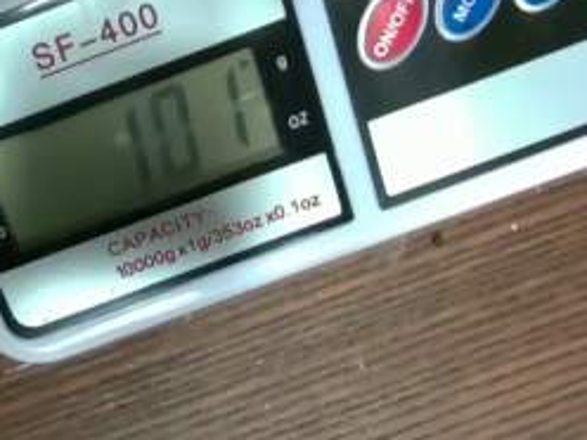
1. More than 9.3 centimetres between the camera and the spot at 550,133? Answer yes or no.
yes
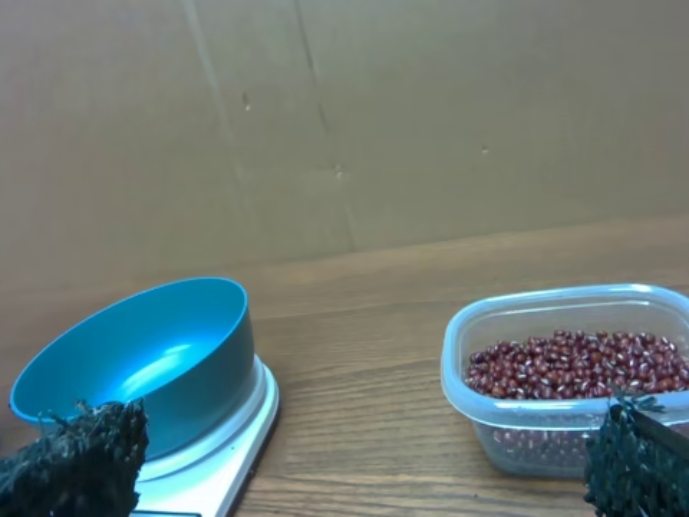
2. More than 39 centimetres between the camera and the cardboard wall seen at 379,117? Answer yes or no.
yes
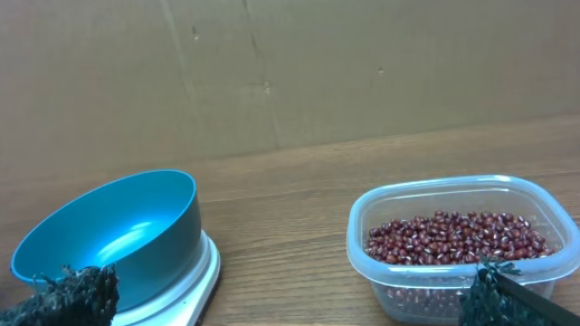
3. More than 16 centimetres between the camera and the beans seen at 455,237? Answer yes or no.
yes
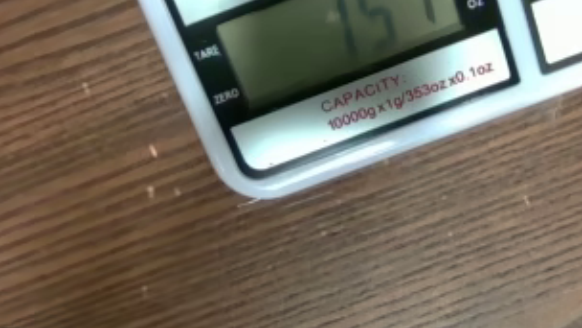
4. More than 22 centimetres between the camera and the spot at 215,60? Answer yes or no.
no
